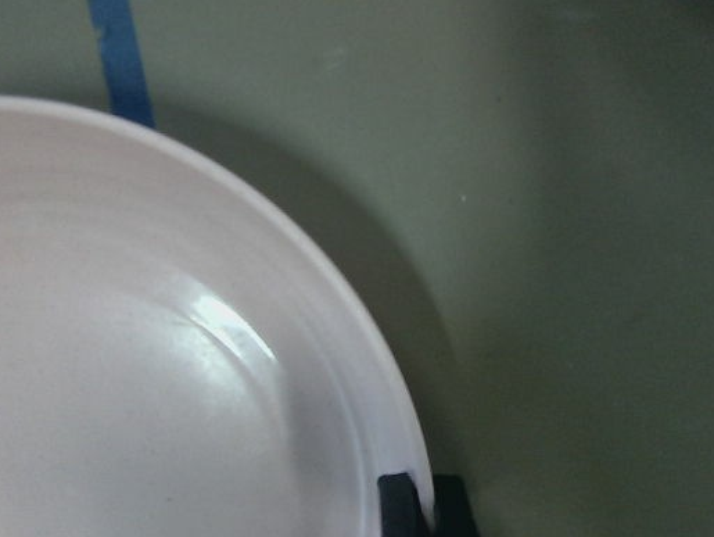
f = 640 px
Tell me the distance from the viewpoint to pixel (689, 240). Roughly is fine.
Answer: About 18 centimeters.
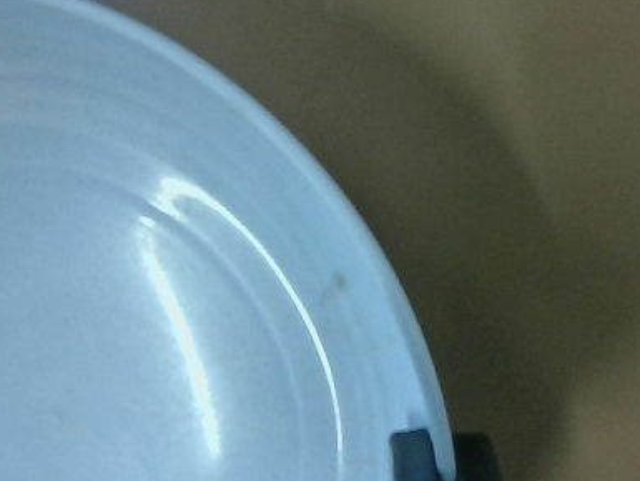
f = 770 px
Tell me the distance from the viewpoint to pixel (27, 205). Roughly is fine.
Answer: About 18 centimeters.
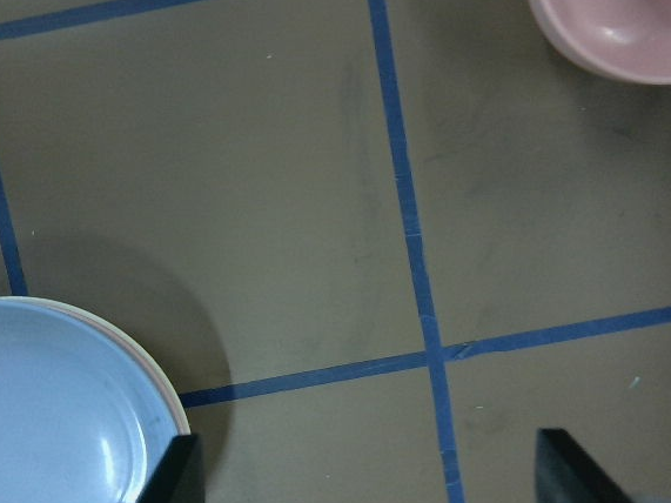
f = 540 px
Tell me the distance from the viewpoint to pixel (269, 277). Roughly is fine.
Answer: About 33 centimeters.
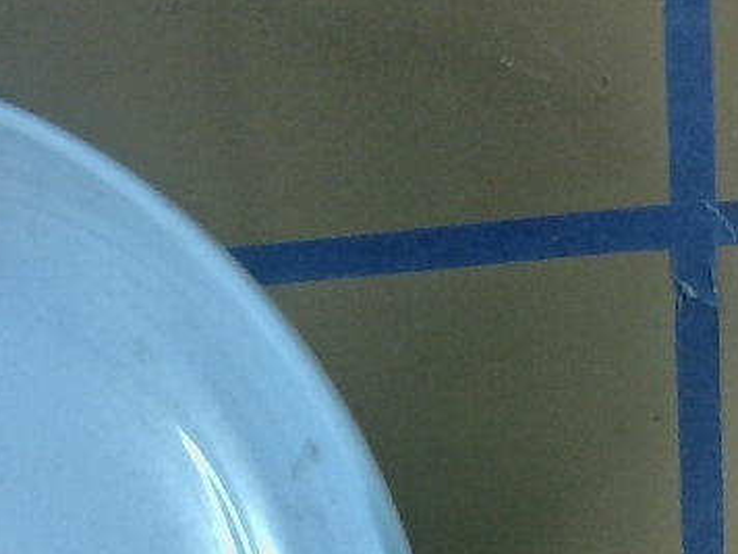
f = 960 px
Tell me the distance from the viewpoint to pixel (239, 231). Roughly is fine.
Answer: About 23 centimeters.
